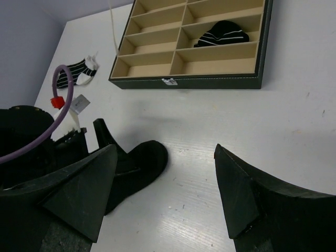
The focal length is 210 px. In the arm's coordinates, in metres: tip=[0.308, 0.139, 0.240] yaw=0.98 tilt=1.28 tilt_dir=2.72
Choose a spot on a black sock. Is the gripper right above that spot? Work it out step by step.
Black sock: at (152, 159)
Going straight down, the gripper lands at: (237, 179)
Gap right in the image ≈ -0.156 m
Gap up in the image ≈ 0.044 m
Image right, in the arm's axes = (cos(yaw), sin(yaw)) = (cos(0.98), sin(0.98)) = (0.557, 0.830)
Image up, in the arm's axes = (-sin(yaw), cos(yaw)) = (-0.830, 0.557)
Move = gap right · image right + gap up · image up = -0.156 · (0.557, 0.830) + 0.044 · (-0.830, 0.557) = (-0.123, -0.105) m
Goal = tip + move = (0.308, 0.139) + (-0.123, -0.105) = (0.185, 0.034) m
Length of the move = √((-0.123)² + (-0.105)²) = 0.162 m
Lined up (within 0.02 m)? 0.162 ≥ 0.02, so no
